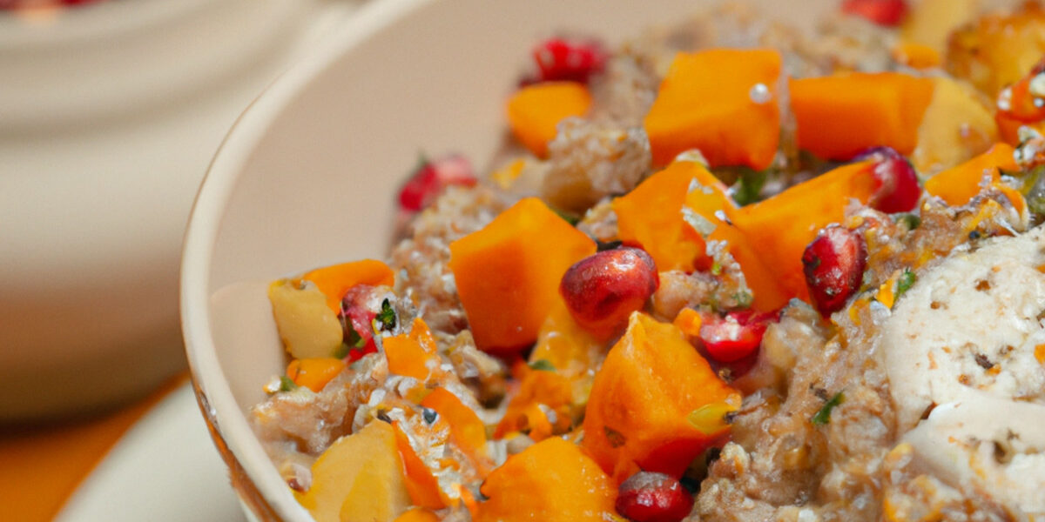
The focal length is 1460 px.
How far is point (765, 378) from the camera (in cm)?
14.2
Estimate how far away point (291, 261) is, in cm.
16.0
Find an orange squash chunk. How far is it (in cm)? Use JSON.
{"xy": [654, 402], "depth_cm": 13.7}
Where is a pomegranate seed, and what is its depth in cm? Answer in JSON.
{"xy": [608, 287], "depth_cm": 14.6}
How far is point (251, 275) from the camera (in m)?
0.152
